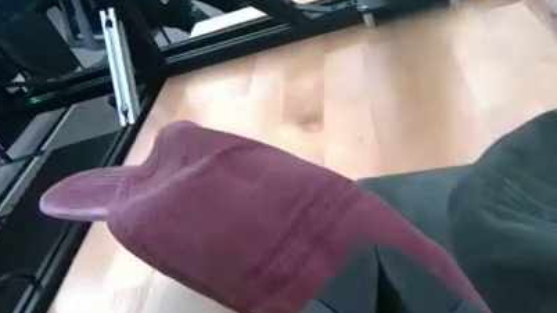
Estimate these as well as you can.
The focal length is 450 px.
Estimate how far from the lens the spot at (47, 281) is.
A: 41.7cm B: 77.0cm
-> A
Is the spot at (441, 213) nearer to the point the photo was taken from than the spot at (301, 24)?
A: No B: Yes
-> B
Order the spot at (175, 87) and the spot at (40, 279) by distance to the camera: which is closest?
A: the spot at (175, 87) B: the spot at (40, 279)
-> B
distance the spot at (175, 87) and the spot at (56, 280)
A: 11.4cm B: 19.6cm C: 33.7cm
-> C
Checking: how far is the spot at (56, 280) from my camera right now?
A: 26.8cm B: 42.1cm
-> B
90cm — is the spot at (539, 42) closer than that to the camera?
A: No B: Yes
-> B
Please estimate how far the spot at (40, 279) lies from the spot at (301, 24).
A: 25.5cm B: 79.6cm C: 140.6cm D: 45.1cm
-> D
